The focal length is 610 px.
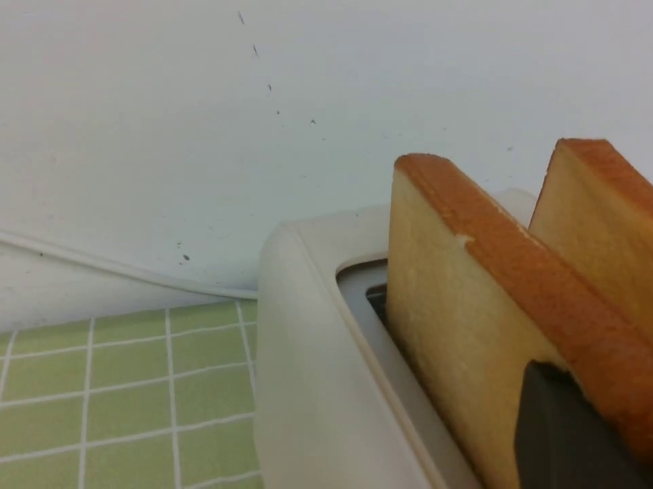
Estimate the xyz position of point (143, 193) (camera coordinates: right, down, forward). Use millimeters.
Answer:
(-116, -32, 395)

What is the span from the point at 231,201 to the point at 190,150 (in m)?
0.05

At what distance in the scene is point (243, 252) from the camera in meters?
0.44

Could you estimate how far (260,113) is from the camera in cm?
38.2

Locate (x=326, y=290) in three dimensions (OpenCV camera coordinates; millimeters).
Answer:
(0, 15, 198)

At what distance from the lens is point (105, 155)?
37.6 centimetres

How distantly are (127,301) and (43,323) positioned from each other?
0.06 metres

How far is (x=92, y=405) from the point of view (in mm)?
370

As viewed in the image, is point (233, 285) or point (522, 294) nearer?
point (522, 294)

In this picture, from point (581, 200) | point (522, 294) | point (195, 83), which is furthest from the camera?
point (195, 83)

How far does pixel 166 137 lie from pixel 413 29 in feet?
0.54

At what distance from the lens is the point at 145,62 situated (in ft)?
1.15

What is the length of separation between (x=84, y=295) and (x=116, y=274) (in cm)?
2.6

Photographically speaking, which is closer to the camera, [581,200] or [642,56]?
[581,200]

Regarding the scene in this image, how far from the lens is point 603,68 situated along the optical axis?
414 mm

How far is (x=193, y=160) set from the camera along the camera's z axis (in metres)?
0.39

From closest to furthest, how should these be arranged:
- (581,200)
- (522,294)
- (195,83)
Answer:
(522,294) < (581,200) < (195,83)

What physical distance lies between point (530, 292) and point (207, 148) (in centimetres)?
30.9

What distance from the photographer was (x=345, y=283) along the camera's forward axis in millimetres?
203

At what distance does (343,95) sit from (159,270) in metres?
0.17

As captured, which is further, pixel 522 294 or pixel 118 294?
pixel 118 294

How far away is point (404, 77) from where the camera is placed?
1.275ft

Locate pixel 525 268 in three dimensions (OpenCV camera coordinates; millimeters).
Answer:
(37, 4, 112)
